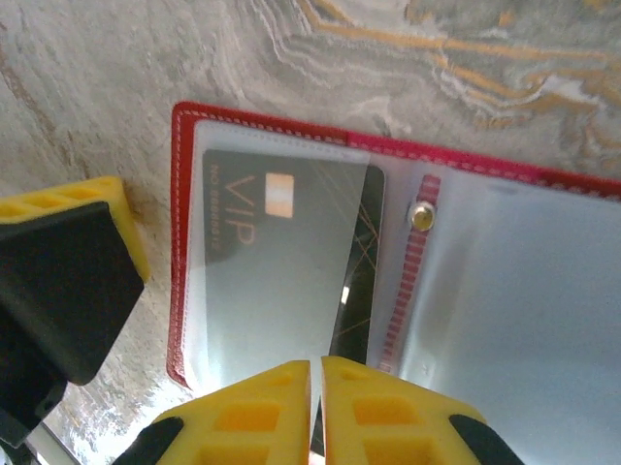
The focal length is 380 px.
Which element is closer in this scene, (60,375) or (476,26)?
(476,26)

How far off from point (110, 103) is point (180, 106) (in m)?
0.04

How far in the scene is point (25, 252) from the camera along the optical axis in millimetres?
91

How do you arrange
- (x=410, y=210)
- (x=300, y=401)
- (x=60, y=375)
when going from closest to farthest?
(x=300, y=401) < (x=410, y=210) < (x=60, y=375)

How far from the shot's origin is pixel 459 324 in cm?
9.3

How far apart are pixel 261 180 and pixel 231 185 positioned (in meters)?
0.01

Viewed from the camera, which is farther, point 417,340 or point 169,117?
point 169,117

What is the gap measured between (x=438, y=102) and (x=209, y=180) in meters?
0.07

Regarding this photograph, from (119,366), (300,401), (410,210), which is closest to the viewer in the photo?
(300,401)

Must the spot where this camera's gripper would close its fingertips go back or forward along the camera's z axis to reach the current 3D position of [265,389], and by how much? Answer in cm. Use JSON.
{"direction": "back", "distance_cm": 1.9}

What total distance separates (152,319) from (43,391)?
47 mm

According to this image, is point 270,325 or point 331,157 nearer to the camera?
point 331,157

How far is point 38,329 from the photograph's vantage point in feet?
0.33

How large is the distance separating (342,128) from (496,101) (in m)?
0.04

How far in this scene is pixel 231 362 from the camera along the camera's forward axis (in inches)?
5.40

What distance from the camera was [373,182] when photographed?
0.10 m

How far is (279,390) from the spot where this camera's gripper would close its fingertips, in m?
0.02

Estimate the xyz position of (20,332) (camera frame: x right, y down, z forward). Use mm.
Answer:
(-78, 27, 100)

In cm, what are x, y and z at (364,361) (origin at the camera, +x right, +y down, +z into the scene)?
(1.5, 3.7, 10.9)

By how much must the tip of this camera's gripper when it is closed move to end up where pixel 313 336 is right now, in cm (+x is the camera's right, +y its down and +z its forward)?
(0.0, -0.4, 2.3)

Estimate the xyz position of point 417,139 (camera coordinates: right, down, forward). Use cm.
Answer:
(2.5, -2.2, 8.9)

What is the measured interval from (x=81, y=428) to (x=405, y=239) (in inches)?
8.70

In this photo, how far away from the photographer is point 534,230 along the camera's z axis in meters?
0.08

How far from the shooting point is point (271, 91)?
0.347ft

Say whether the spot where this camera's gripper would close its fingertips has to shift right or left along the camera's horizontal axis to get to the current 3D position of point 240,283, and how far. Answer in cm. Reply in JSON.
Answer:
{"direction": "left", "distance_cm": 2.5}

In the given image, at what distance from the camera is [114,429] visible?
19.3cm

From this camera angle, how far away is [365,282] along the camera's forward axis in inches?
4.08
